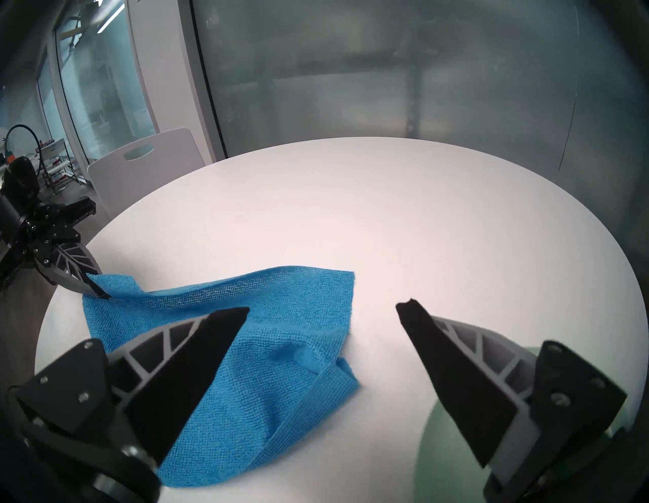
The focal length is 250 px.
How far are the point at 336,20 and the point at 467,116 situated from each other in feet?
1.610

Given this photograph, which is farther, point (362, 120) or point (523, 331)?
point (362, 120)

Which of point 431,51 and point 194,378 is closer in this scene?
point 194,378

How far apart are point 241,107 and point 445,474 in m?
1.256

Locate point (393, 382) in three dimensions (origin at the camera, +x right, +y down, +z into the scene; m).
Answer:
(0.055, 0.105, 0.180)

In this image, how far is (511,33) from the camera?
0.449 meters

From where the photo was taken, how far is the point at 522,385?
0.056m

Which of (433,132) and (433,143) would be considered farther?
(433,132)

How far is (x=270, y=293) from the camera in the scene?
0.857 ft

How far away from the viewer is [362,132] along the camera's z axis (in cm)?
84.2

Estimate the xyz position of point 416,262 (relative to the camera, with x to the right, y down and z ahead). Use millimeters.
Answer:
(112, 19, 283)

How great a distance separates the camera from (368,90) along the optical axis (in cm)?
74.4

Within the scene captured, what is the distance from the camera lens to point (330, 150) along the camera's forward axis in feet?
2.090

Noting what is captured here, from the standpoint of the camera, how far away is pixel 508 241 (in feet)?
0.960

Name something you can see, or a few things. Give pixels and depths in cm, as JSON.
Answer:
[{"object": "napkin", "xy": [253, 355], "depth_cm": 19.5}]

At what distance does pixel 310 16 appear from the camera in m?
0.681

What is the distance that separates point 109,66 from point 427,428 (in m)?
2.501

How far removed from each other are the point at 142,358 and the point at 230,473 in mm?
136
